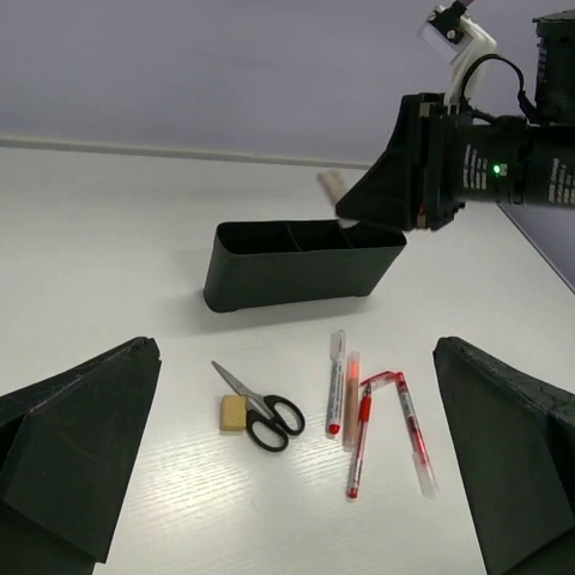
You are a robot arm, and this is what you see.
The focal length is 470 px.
In gripper-forward terms, how far away is the beige eraser from the tips? I need it in m. Round it. Digits only.
Answer:
0.11
Which way should I jog the tool to line it up with the tray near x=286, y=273, left or right?
Answer:
left
from the fingertips, is the pens under 0.2 meters away
Answer:
No.
Hey, is the block within 0.6 meters of your fingertips right now?
Answer:
Yes.
Which way to the scissors from the tool tip, left or right?
Answer:
left
What is the forward (approach-axis) distance from the jaw tips to the tray? I need it in m. Round it. Digits only.
Answer:
0.26
